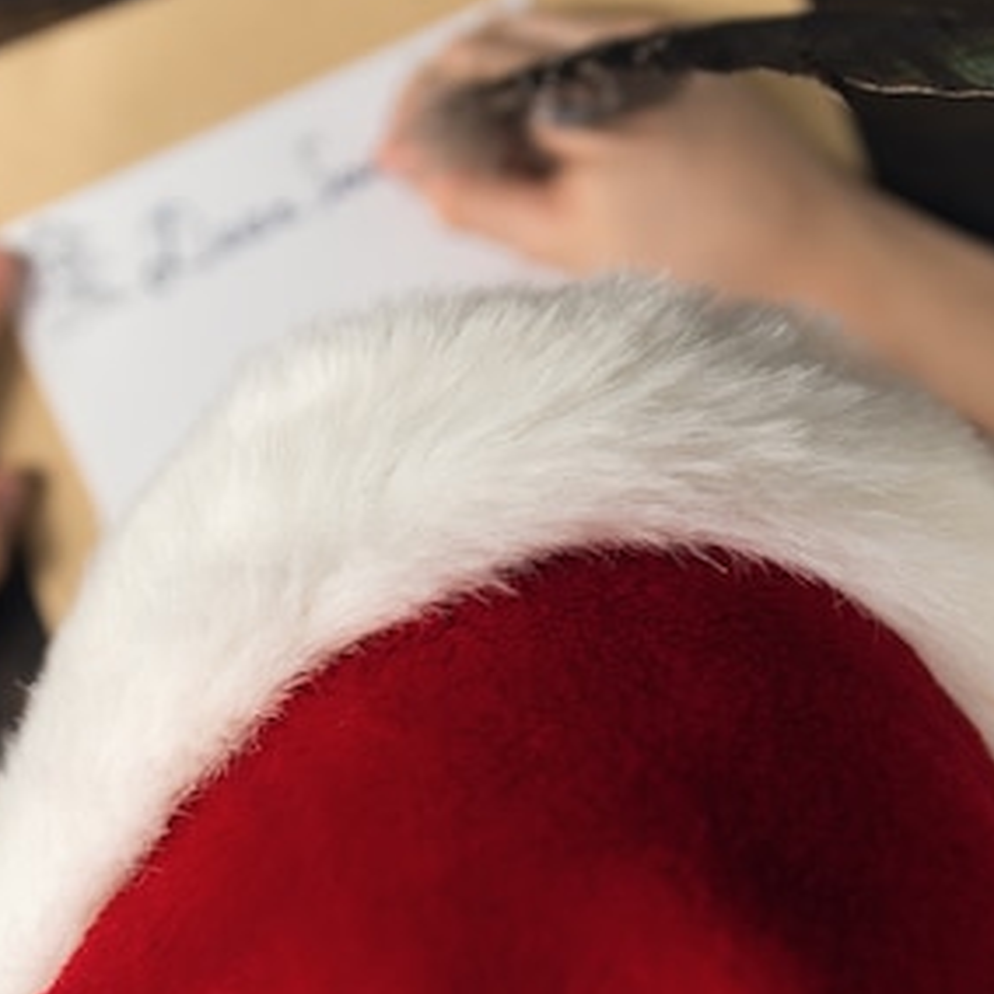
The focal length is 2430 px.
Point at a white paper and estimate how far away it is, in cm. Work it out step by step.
Location: (229, 257)
Edge pixels: (47, 390), (523, 5)
Apparent size = sqrt((523 - 47)^2 + (390 - 5)^2) = 612 px
Physical size: about 15.4 cm
Depth = focal length * physical size / apparent size = 2430 * 15.4 / 612 = 61.1 cm
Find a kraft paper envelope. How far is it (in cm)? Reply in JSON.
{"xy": [313, 22], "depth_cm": 61.8}
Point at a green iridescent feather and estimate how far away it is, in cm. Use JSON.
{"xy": [897, 68], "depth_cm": 47.2}
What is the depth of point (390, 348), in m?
0.411
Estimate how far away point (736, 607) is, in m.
0.386
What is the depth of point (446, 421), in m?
0.400
